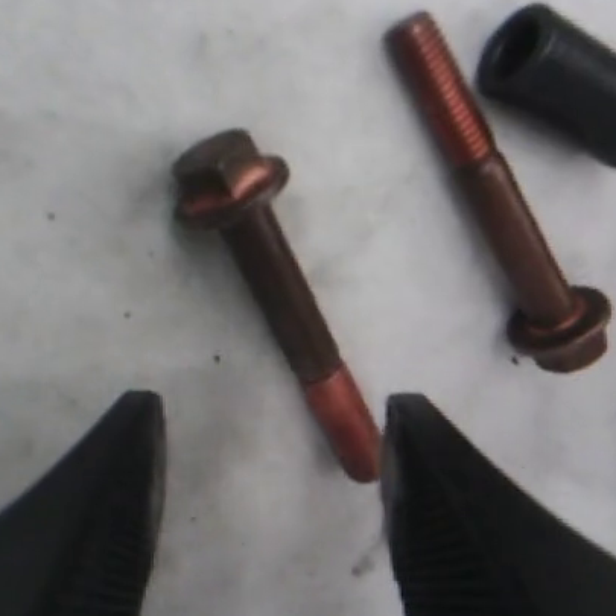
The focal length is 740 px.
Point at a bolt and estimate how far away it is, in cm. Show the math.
Location: (557, 326)
Endpoints: (386, 42), (586, 365)
Apparent size = sqrt((586 - 386)**2 + (365 - 42)**2) = 380 px
Physical size ~ 7.4 cm
Distance = focal length * physical size / apparent size = 740 * 7.4 / 380 = 14.4 cm
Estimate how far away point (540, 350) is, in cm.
14.8
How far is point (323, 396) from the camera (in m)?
0.141
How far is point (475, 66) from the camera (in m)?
0.140
